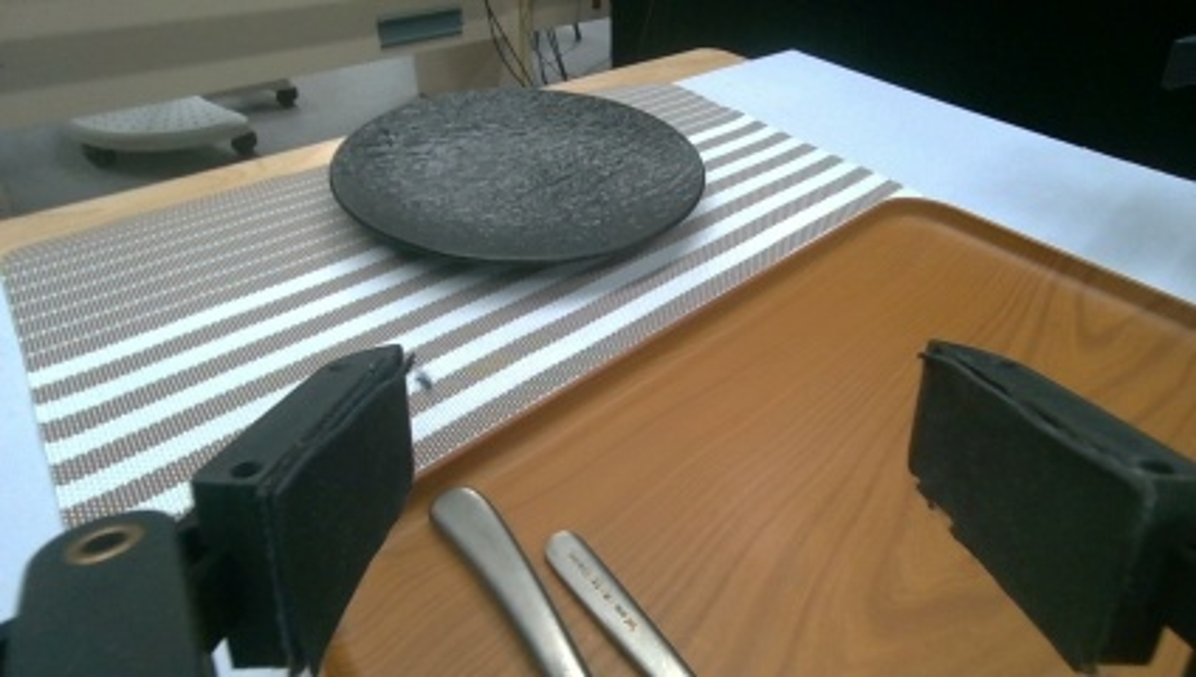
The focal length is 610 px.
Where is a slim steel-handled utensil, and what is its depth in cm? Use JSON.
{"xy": [588, 576], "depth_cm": 18.3}
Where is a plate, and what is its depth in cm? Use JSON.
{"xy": [492, 176], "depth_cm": 35.7}
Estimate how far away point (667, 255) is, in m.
0.323
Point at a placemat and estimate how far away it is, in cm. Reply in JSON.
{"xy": [184, 306], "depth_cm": 27.2}
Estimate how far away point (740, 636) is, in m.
0.173
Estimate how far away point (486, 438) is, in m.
0.210
